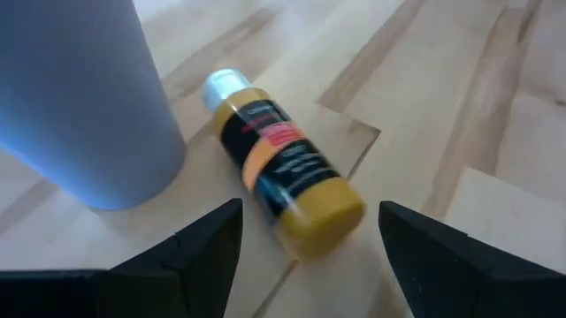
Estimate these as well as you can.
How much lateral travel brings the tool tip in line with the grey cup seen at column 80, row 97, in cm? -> 7.2 cm to the left
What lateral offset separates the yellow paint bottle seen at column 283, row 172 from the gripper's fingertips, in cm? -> 1.1 cm to the left
